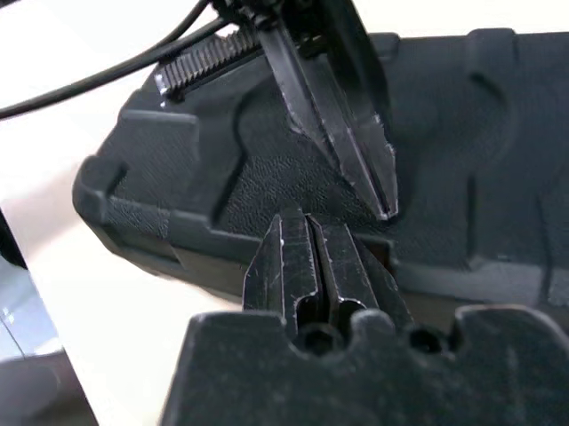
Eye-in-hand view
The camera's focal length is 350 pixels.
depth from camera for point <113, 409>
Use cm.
Roughly 14.8 centimeters.
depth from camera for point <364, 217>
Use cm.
Roughly 11.4 centimeters.
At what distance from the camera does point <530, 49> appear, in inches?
Roughly 5.7 inches.
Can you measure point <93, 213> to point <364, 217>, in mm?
Roughly 109 millimeters.
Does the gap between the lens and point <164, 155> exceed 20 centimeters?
No.
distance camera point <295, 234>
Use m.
Roughly 0.083 meters.
